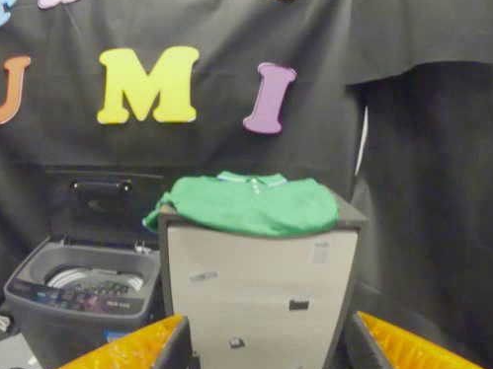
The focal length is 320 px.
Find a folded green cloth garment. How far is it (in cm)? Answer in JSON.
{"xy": [247, 203], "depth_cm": 60.2}
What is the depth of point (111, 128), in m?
1.016
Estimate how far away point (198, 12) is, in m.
0.942
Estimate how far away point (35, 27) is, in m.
0.778
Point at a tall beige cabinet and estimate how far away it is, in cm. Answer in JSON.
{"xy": [257, 321], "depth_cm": 63.9}
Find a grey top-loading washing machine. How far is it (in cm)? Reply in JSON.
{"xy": [81, 309], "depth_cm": 57.5}
